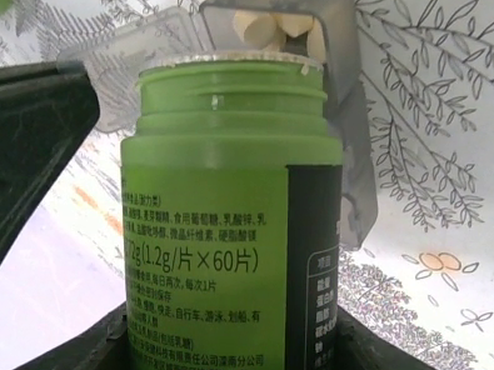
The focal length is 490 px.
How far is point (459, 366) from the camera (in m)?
0.23
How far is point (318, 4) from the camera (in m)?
0.11
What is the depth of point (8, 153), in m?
0.13
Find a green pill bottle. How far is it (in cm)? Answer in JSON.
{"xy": [230, 160], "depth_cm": 8.7}
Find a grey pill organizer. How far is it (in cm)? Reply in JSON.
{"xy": [114, 58], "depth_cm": 21.2}
